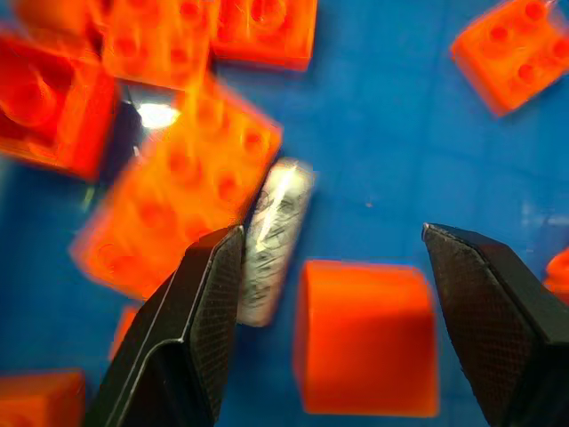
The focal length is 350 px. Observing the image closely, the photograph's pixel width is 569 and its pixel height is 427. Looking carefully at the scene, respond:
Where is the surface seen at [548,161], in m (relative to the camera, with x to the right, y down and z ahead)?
(0.099, -0.019, 0.128)

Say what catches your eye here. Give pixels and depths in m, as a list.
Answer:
- small orange block (366, 334): 0.084 m
- battery (276, 241): 0.103 m

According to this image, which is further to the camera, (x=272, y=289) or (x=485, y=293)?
(x=272, y=289)

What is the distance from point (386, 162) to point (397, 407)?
0.244ft

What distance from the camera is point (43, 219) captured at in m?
0.102

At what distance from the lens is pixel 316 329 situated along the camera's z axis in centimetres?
8.3

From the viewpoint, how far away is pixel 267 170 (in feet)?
0.347

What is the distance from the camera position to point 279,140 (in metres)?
0.116

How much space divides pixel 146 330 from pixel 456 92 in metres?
0.128

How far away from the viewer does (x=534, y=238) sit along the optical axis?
0.408 feet

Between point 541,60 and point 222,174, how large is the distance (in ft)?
0.401

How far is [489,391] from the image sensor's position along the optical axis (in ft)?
0.228

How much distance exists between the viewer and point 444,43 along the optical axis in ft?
0.426

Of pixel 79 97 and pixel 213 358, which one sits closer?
pixel 213 358

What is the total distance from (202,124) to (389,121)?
6.5 cm

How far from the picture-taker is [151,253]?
93 mm

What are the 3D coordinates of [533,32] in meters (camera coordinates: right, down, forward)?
(0.092, -0.066, 0.126)

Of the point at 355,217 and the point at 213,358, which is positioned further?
the point at 355,217
